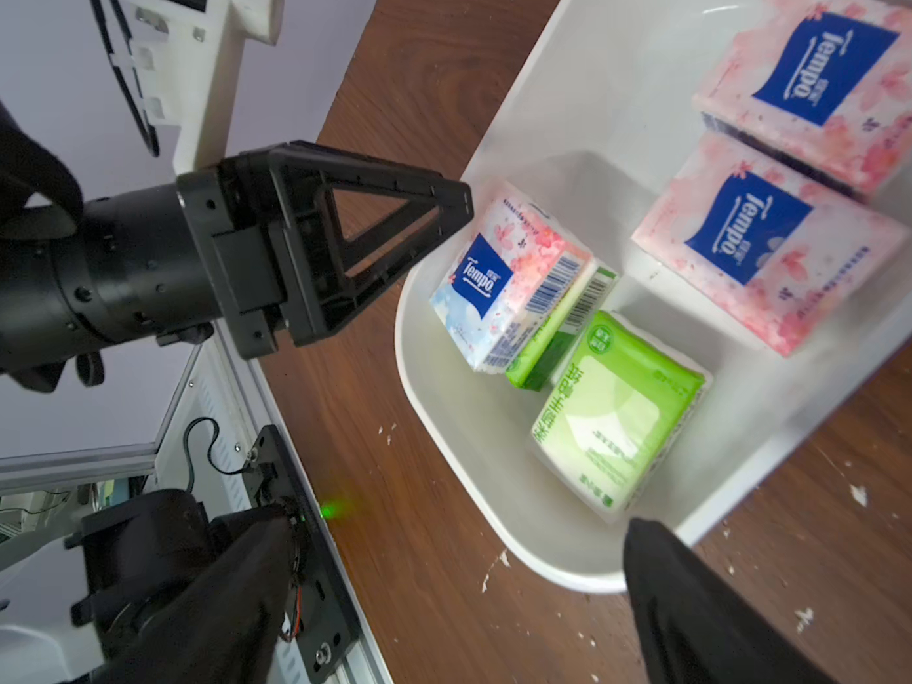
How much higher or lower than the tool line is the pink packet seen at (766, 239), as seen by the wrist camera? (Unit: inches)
up: 1.3
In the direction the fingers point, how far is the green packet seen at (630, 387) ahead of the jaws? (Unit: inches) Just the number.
3.6
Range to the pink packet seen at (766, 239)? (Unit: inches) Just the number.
6.4
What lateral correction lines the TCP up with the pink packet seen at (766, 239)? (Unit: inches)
right: 4.6
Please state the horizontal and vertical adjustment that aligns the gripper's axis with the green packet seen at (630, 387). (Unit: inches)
right: 3.1, down: 1.1
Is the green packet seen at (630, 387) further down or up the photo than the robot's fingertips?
up
